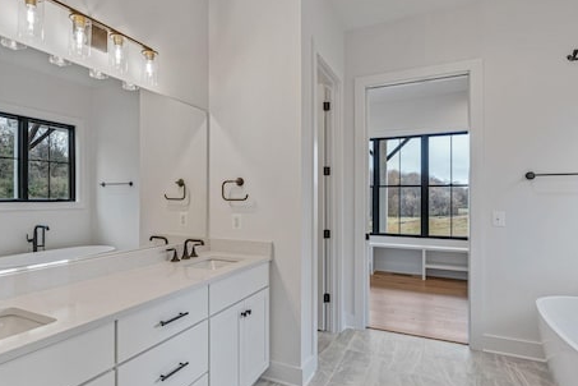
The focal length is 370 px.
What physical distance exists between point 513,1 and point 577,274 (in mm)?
2139

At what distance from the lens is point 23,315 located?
126 centimetres

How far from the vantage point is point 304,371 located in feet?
7.98

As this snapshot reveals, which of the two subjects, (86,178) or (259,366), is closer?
(86,178)

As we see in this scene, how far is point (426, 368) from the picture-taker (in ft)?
8.99

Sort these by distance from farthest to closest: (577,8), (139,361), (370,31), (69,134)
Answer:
(370,31), (577,8), (69,134), (139,361)

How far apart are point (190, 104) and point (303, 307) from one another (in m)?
1.59

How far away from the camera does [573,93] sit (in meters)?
3.01

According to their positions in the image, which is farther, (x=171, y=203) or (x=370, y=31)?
(x=370, y=31)

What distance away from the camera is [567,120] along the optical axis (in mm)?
3021

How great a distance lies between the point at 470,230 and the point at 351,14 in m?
2.10

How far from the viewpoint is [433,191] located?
5895 millimetres

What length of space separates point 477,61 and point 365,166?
1202 millimetres

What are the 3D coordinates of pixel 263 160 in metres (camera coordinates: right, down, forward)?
(-0.18, -0.22, 2.55)

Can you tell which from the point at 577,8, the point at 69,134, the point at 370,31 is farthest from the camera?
the point at 370,31

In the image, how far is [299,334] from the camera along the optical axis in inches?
95.4

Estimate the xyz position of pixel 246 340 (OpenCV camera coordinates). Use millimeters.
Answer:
(-258, 886, 2183)

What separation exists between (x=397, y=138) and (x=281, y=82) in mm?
3988

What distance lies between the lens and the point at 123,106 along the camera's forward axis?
2.06 m

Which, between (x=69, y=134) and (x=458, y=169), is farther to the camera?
(x=458, y=169)

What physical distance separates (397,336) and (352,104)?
7.02 ft

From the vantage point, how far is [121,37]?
79.2 inches

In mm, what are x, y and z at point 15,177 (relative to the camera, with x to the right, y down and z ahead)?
(-1214, -72, 1533)
